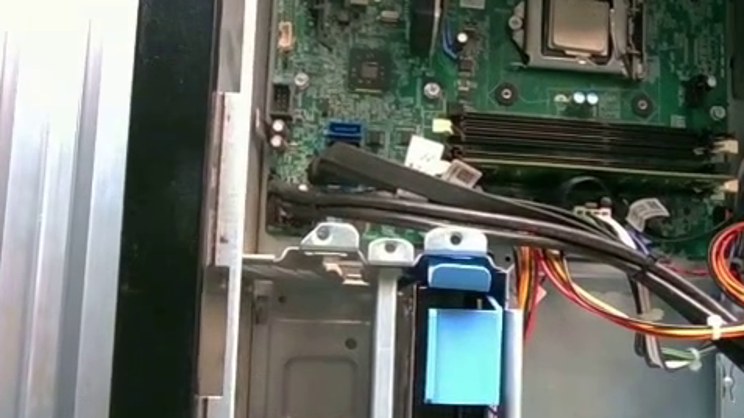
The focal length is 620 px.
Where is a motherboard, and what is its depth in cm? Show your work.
Position in the image: (534, 25)
Edges: (273, 57), (726, 57)
Span in the image = 726 - 273 = 453 px
Actual span ≈ 24.4 cm
Depth = focal length · actual span / span in the image = 620 · 24.4 / 453 = 33.4 cm
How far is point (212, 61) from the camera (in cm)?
14.9
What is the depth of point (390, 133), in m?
0.312
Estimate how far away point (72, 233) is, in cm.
30.7
